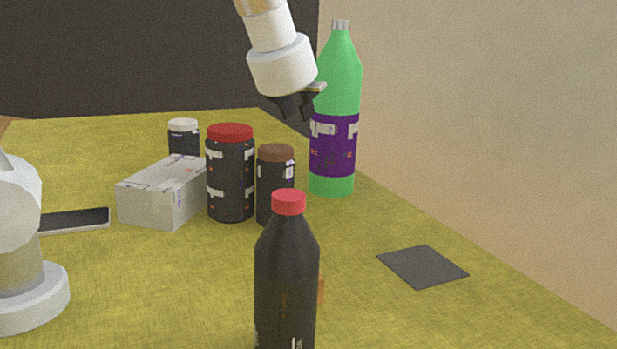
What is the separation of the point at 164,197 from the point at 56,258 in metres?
0.161

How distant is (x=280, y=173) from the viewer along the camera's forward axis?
676 mm

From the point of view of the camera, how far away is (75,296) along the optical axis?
532mm

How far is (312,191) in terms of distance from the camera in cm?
85.6

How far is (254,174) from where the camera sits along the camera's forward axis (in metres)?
0.732

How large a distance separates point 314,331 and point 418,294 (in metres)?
0.183

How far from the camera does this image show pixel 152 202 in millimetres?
680

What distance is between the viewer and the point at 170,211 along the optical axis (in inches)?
26.67

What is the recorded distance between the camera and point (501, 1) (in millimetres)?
869

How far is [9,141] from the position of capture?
1.079 meters

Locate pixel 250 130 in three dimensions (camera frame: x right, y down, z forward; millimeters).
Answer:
(-89, -67, 694)

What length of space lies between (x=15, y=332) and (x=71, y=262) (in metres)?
0.146

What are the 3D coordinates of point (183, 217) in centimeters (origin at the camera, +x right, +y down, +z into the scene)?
(-19.6, 6.7, 71.2)

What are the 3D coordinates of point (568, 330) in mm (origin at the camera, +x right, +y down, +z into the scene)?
(292, 175, 515)

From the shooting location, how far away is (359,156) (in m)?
1.407
